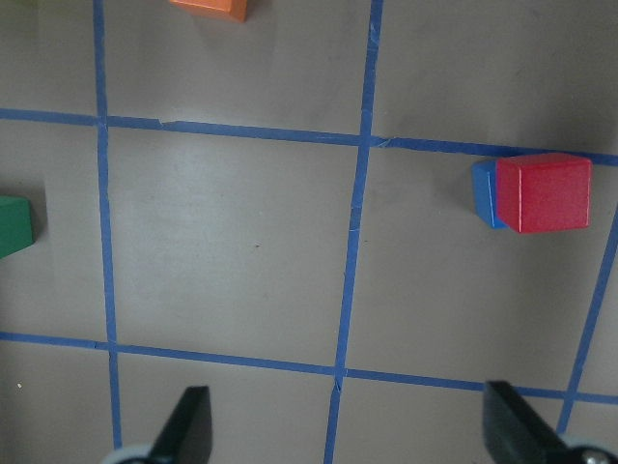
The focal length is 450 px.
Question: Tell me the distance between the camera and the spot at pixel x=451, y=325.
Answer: Around 446 mm.

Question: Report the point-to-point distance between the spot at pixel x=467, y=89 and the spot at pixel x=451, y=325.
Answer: Around 224 mm.

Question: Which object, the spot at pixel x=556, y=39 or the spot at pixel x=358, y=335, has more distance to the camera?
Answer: The spot at pixel x=358, y=335.

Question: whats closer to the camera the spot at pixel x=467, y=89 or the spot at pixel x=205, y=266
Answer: The spot at pixel x=467, y=89.

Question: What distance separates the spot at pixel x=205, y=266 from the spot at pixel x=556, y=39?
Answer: Around 375 mm.

